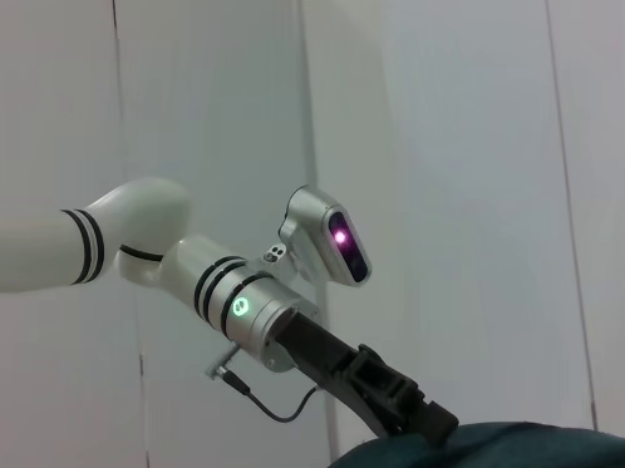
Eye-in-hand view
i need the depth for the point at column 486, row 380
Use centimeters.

The camera is 93.9 cm from the point at column 486, row 380.

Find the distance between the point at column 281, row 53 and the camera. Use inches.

Approximately 60.4 in.

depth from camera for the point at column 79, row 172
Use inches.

58.5 in, roughly.

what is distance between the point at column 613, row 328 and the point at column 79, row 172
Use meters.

The distance is about 1.075 m.

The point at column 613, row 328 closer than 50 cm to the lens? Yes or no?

No.

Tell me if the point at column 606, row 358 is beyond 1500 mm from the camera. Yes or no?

No.

